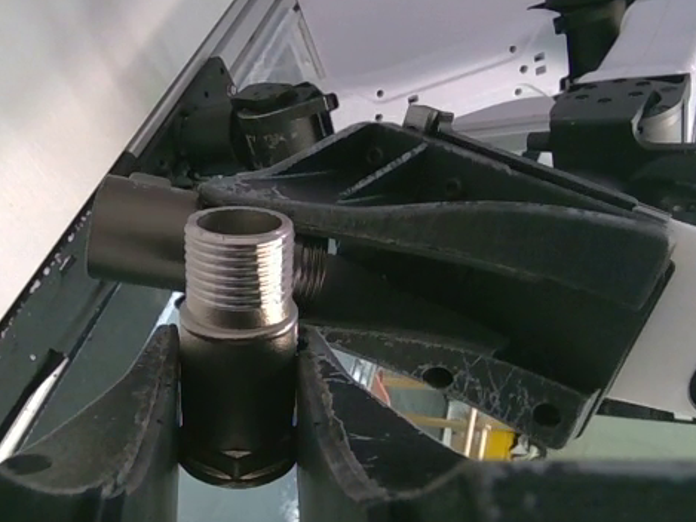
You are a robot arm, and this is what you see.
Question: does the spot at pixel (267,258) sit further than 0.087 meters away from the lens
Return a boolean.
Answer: true

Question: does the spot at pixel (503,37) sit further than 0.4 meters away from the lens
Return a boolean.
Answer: true

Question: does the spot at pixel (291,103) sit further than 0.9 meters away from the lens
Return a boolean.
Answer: false

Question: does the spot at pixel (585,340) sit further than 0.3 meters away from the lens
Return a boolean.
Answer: false

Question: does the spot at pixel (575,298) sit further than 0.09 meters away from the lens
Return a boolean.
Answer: true

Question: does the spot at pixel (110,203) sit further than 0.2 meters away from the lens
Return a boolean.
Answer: false

